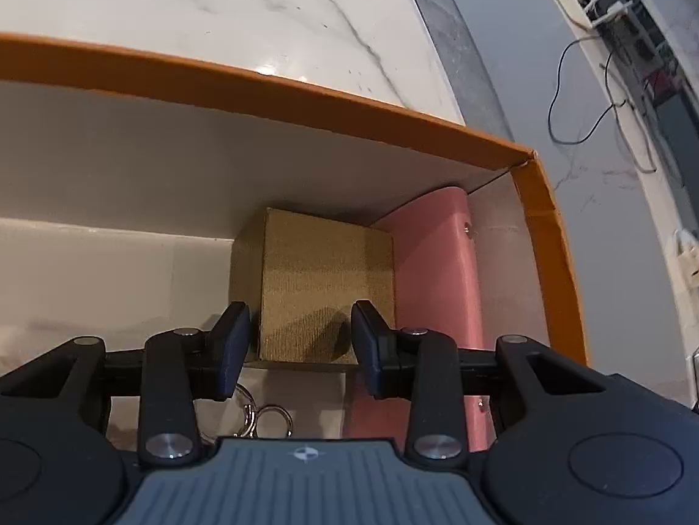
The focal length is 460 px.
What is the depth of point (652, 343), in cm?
75.4
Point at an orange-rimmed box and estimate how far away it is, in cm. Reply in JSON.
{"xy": [180, 77], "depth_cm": 10.5}
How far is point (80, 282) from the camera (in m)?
0.175
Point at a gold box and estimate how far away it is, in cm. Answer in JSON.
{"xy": [321, 279], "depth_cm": 17.4}
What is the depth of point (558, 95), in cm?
101.5
